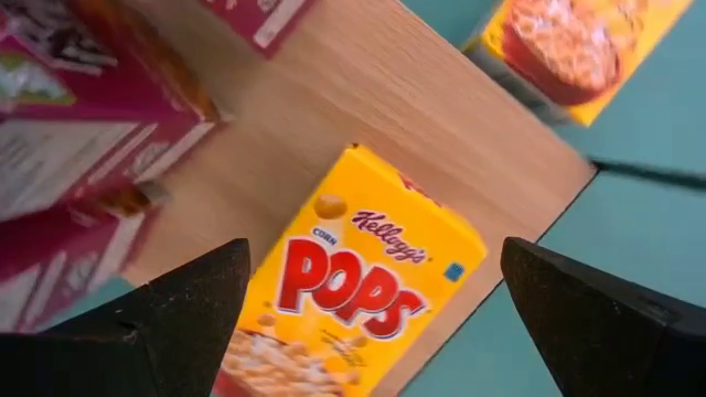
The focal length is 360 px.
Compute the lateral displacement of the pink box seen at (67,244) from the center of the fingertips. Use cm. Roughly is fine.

The left/right displacement of the pink box seen at (67,244) relative to the tool tip is 11 cm to the left.

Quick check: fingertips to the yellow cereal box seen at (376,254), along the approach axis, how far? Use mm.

The axial distance from the jaws to the yellow cereal box seen at (376,254) is 28 mm.

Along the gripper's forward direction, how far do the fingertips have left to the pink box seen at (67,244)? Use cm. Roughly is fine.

The fingertips would draw even with the pink box seen at (67,244) after a forward move of 1 cm.

